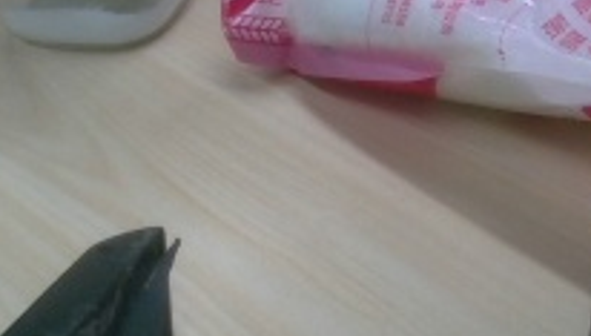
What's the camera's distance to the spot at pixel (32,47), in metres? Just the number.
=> 0.258
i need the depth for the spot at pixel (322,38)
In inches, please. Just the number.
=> 8.0
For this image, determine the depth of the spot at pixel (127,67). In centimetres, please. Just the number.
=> 24.2
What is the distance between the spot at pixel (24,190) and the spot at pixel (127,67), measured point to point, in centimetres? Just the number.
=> 6.3
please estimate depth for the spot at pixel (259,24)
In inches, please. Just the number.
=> 8.3
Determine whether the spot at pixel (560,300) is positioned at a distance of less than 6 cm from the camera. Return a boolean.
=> False
